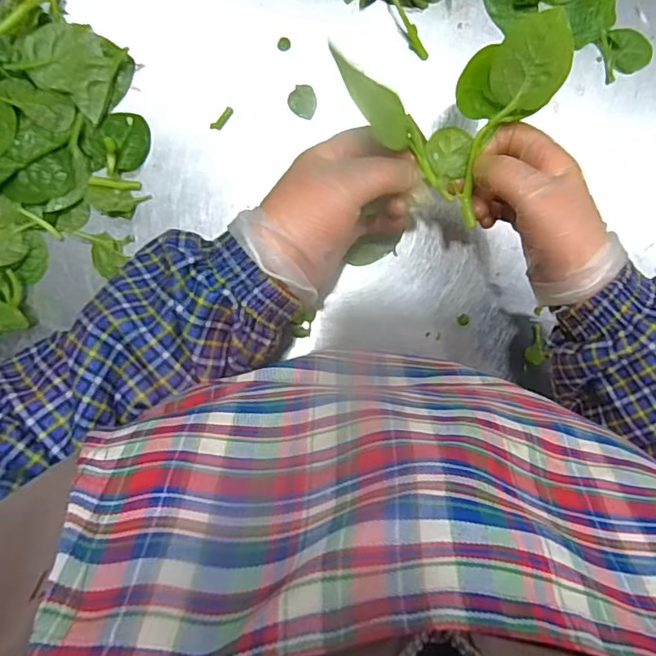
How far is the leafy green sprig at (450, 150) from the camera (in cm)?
33.3
